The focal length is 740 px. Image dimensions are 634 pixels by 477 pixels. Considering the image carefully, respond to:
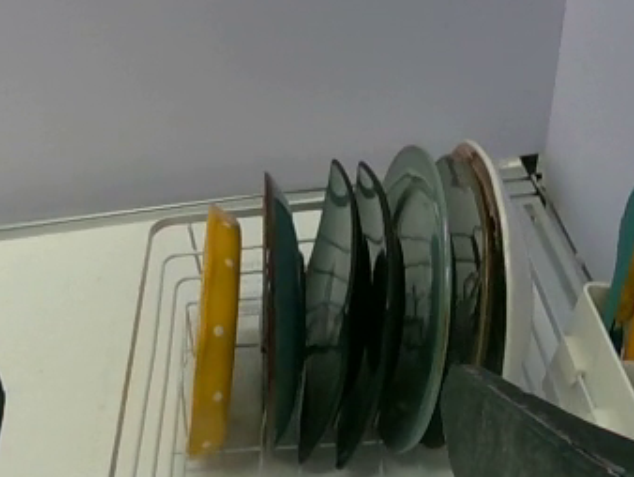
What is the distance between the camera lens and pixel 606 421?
425 mm

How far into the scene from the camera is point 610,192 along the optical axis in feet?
2.360

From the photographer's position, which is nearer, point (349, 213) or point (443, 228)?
point (443, 228)

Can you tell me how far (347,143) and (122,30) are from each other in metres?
0.277

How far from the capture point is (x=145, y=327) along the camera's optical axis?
0.711m

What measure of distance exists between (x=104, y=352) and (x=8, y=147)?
0.287 metres

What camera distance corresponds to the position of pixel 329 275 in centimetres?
48.6

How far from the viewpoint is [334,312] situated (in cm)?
47.1

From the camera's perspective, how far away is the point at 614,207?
0.718 m

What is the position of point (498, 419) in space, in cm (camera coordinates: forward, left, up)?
(12.1, -2.9, -2.9)

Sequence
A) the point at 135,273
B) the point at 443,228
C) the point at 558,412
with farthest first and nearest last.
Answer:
the point at 135,273, the point at 443,228, the point at 558,412

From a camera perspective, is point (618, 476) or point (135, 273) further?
point (135, 273)

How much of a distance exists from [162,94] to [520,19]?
0.371m

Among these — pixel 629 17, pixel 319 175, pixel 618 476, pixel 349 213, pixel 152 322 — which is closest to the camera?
pixel 618 476

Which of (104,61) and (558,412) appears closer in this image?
(558,412)

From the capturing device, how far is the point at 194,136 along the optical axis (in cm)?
82.6

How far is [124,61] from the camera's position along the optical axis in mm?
759

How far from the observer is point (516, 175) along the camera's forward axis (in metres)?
0.864

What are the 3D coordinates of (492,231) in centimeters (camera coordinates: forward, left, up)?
(43.3, -9.7, 0.3)

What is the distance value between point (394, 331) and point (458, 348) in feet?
0.126

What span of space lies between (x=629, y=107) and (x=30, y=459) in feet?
1.933

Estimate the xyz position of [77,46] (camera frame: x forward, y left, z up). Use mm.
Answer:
(742, 245, 198)

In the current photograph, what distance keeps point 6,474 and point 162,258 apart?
285mm
